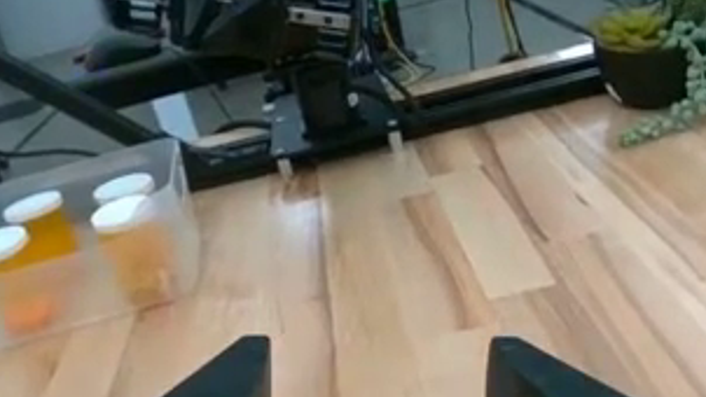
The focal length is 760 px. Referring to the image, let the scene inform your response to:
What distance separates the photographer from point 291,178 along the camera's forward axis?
0.705 metres

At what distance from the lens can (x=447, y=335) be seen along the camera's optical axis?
0.425 meters

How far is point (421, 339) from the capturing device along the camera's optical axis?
1.394 ft

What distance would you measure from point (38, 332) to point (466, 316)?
305 mm

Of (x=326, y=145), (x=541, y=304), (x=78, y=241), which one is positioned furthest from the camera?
(x=326, y=145)

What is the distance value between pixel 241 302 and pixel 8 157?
1.217 ft

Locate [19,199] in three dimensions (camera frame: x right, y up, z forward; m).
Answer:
(-0.281, -0.001, 0.629)

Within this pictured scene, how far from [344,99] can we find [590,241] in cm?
31.1

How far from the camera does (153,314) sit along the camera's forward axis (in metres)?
0.524

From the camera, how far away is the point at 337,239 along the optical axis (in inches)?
22.33

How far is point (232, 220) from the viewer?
648 millimetres

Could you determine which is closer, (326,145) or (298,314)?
(298,314)

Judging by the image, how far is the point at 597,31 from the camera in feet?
2.191

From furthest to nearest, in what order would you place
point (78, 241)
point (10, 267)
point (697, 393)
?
point (78, 241)
point (10, 267)
point (697, 393)

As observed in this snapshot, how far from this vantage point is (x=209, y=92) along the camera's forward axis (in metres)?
1.108

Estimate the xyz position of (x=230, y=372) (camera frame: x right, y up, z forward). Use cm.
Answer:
(-1.5, -2.1, 9.0)

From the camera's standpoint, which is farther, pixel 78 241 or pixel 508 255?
pixel 78 241

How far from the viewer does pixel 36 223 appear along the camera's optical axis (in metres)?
0.560

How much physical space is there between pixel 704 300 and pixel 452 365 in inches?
5.35

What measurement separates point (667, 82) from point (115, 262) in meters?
0.450

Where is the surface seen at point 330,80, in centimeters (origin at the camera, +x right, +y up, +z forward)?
(-2.1, 10.8, 71.0)

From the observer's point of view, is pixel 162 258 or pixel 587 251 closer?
pixel 587 251

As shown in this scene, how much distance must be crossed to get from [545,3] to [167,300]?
4154 mm
